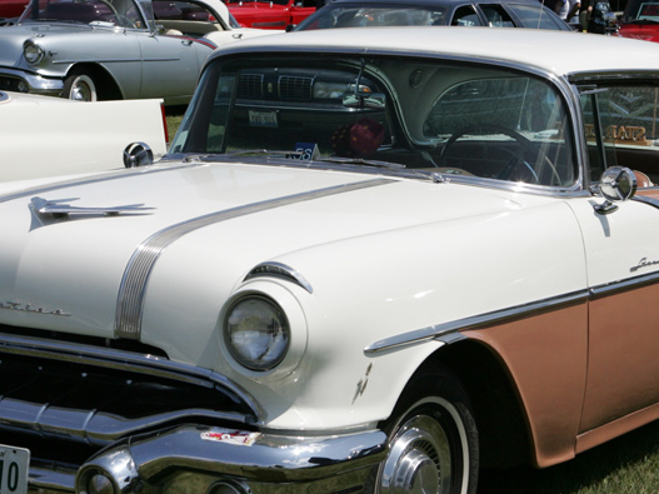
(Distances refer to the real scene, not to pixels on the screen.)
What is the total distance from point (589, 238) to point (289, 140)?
1055mm

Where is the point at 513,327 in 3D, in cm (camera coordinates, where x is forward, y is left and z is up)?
(347, -49, -21)

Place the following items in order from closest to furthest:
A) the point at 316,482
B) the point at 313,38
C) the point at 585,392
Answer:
1. the point at 316,482
2. the point at 585,392
3. the point at 313,38

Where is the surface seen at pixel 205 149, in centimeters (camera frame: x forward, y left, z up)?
(448, 42, 33)

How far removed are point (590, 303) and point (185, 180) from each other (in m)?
1.26

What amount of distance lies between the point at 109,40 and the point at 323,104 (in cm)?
893

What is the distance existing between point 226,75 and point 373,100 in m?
0.59

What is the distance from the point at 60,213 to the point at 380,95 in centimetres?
123

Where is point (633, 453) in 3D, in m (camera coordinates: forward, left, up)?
(4.56, -1.06, -0.72)

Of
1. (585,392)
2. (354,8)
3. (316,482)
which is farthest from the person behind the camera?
(354,8)

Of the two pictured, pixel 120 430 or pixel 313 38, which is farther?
pixel 313 38

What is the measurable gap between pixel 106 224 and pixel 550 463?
1419 millimetres

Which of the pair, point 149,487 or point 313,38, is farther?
point 313,38

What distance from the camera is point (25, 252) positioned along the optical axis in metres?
3.27

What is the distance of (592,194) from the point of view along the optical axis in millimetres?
3939

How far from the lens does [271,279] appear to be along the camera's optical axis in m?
2.97

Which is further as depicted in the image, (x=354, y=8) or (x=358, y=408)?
(x=354, y=8)

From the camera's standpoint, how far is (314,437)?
2.93m

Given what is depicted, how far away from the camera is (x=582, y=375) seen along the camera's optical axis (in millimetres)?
3736

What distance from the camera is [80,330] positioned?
10.3 feet

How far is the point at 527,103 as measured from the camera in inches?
158

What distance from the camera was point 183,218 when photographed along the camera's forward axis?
3387 millimetres

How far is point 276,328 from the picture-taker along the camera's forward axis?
2.94 meters
